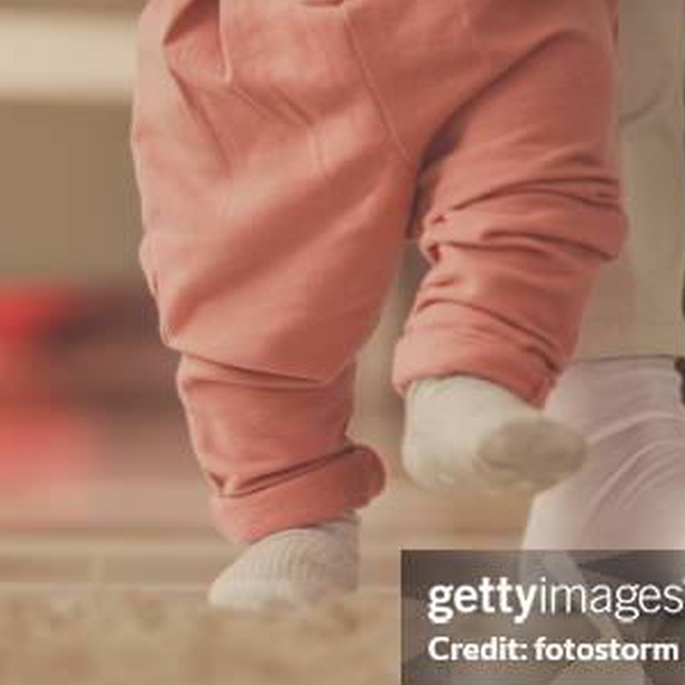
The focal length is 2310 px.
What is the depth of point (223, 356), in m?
1.339
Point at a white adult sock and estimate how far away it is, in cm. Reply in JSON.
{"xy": [644, 470], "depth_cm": 135.9}
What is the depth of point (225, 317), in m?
1.339
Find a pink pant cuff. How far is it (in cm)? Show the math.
Pixel: (303, 498)
Edges: (216, 525), (383, 470)
Span in the image = √((383 − 216)² + (525 − 470)²) = 176 px
Physical span ≈ 10.5 cm
Depth = focal length × physical span ÷ span in the image = 2310 × 10.5 ÷ 176 = 137.8 cm
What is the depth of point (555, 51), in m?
1.274
